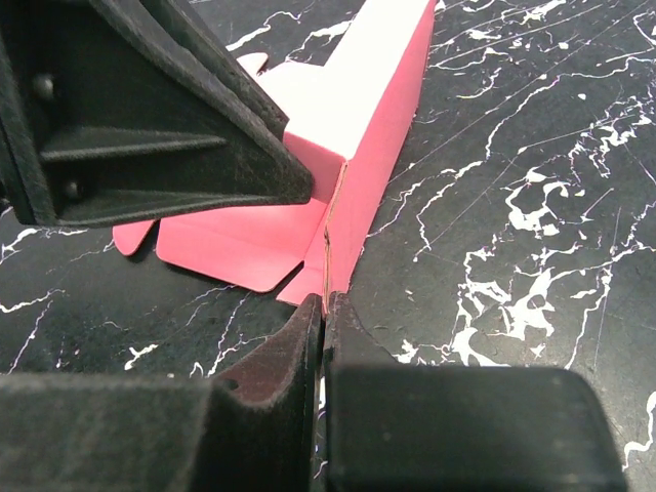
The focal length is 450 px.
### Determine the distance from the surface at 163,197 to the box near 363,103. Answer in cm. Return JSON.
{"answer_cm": 7.3}

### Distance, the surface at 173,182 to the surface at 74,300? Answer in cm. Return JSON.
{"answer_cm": 11.6}

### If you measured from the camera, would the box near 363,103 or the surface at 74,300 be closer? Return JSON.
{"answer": "box near 363,103"}

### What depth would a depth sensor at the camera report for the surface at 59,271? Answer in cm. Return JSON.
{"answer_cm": 22.7}

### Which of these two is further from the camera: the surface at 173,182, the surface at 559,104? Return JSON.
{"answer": "surface at 559,104"}

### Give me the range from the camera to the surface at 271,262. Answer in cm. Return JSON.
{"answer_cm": 21.5}

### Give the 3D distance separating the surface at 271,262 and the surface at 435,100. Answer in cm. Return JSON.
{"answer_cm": 14.4}

